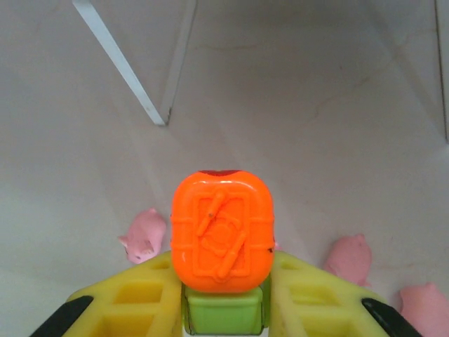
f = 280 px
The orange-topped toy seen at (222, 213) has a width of 2.4 cm.
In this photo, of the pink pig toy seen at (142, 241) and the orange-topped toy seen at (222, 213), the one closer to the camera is the orange-topped toy.
